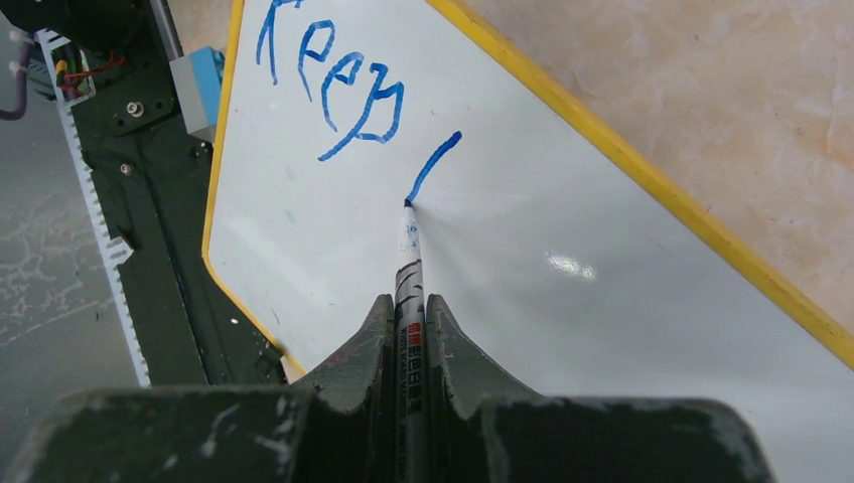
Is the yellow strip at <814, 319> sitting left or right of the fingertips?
Measured against the claw, the yellow strip at <814, 319> lies right.

